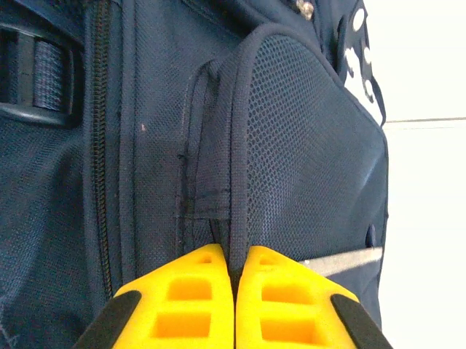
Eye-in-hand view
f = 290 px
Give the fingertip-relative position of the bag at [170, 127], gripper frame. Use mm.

left: 25 millimetres / up: 34 millimetres / forward: 36 millimetres

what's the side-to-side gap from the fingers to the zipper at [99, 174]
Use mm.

left: 48 millimetres

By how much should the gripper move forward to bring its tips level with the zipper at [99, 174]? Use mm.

roughly 18 millimetres

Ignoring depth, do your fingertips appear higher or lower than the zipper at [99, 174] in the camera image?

lower

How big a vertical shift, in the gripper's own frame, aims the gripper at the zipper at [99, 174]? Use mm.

up: 23 millimetres

